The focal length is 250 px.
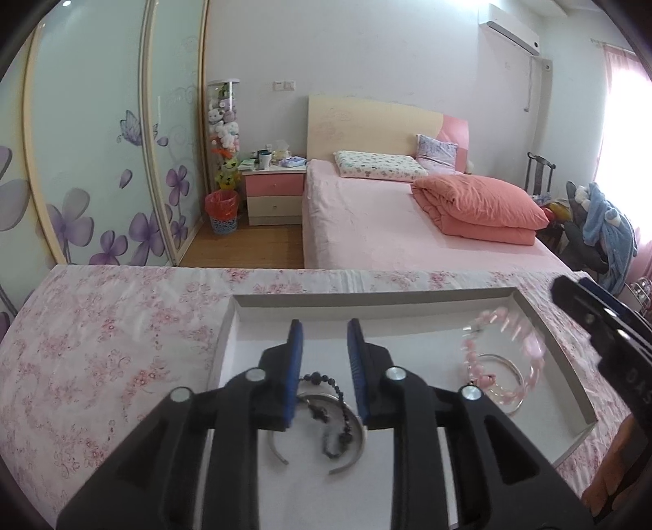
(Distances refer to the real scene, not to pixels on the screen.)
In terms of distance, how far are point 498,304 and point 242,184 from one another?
1920 mm

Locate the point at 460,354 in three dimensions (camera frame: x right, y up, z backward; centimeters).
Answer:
(13.0, -8.6, -20.6)

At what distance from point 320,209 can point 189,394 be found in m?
1.17

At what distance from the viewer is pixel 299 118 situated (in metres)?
1.78

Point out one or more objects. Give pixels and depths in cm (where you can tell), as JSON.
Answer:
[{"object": "white tray", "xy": [552, 401]}, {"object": "silver cuff", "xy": [361, 446], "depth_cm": 13.7}]

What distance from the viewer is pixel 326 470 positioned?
0.12 metres

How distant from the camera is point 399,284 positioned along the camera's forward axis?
0.29 m

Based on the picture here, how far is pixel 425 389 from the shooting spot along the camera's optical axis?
0.07m

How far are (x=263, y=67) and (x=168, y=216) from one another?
135.8 centimetres

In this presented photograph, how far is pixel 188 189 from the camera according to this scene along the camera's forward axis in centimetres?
160.0

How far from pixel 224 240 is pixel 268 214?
0.39 meters

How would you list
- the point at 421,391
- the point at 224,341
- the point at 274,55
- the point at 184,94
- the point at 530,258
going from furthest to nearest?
the point at 274,55 → the point at 184,94 → the point at 530,258 → the point at 224,341 → the point at 421,391

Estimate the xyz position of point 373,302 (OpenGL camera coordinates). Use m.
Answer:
(0.045, -0.035, -0.231)

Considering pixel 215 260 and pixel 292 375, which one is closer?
pixel 292 375

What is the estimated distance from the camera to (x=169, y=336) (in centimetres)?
20.4

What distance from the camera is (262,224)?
190.6cm

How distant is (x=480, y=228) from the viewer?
1.02 metres
